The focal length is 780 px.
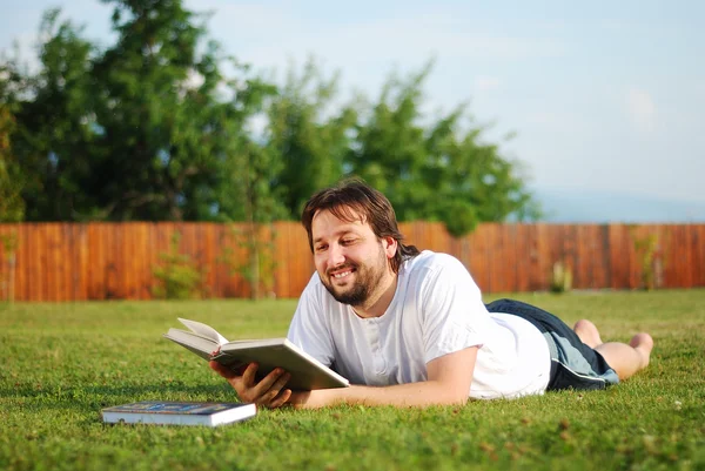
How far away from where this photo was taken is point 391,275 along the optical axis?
3.94m

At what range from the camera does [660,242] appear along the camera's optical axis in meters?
23.5

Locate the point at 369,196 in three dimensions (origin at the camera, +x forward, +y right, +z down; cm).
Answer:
(386, 8, -19)

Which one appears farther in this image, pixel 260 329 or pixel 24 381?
pixel 260 329

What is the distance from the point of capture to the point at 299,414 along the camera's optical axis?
12.0 feet

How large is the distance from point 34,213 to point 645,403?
21887 millimetres

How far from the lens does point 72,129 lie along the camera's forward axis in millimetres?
22750

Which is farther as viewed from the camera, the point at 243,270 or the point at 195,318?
the point at 243,270

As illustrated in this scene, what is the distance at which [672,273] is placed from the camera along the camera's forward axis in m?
23.5

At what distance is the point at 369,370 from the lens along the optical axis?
403cm

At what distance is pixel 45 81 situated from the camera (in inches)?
923

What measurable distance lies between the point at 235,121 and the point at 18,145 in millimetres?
6248

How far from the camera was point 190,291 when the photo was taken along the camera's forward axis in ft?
63.6

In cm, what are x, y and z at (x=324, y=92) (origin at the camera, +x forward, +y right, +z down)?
(2725, -96, -498)

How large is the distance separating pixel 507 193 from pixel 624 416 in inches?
1039

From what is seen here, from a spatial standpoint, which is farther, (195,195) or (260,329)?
(195,195)

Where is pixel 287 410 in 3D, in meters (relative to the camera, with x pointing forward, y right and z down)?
(3.78, -0.31, 0.84)

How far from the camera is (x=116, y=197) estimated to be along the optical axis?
23.5 meters

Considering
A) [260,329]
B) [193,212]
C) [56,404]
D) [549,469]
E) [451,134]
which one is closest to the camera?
[549,469]

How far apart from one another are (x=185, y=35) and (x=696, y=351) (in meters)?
19.3

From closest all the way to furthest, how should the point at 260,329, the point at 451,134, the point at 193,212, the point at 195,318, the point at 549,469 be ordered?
the point at 549,469 → the point at 260,329 → the point at 195,318 → the point at 193,212 → the point at 451,134

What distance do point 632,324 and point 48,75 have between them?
63.9ft

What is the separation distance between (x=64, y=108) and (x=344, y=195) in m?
21.3
